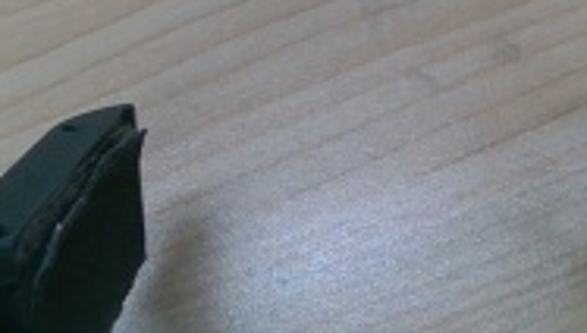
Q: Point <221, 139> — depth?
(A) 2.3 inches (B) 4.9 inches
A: B
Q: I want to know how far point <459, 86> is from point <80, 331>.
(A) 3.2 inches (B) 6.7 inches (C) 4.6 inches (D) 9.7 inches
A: A
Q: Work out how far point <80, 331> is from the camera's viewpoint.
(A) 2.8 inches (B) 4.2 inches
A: A
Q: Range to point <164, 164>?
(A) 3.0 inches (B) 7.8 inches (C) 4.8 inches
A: C
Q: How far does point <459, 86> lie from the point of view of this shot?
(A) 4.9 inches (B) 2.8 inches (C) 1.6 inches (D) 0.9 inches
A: A
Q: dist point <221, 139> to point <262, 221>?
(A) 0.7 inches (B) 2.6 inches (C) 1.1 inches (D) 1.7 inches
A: A
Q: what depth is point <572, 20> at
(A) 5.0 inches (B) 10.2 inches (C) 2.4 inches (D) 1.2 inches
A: A
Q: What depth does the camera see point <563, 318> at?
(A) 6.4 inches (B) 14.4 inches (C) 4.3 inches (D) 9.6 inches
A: C
